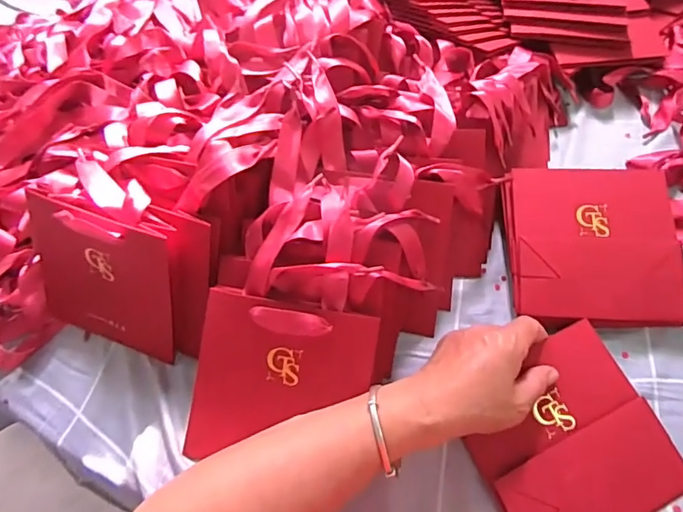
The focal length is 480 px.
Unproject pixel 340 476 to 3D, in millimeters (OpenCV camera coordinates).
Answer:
(0, 146, 333)

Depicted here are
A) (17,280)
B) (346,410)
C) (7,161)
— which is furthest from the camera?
(7,161)

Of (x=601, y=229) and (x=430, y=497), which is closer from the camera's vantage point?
(x=430, y=497)

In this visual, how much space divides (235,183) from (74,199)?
5.04 inches

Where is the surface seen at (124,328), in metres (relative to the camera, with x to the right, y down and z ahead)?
(-0.195, 0.064, 0.449)

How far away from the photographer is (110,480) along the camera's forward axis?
0.407 meters

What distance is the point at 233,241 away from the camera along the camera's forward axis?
1.382ft

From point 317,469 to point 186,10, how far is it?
0.512 meters

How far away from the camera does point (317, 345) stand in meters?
0.388

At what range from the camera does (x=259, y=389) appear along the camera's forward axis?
0.401m

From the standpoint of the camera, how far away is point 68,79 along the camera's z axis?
50.5cm

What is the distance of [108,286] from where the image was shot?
1.426 feet

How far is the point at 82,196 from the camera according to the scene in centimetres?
39.4

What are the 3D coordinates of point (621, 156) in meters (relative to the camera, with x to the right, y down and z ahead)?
(0.314, -0.112, 0.517)

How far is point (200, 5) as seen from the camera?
569mm

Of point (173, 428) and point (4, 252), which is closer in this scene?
point (173, 428)

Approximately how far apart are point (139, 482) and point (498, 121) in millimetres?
433

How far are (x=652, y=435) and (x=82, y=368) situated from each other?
485mm

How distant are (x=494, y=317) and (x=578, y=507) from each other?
15.6 cm

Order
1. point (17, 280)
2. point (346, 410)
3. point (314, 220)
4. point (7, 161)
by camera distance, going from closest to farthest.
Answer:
point (346, 410)
point (314, 220)
point (17, 280)
point (7, 161)

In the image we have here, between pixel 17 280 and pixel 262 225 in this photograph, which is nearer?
pixel 262 225

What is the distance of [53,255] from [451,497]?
394 mm

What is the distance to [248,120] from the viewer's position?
407 mm
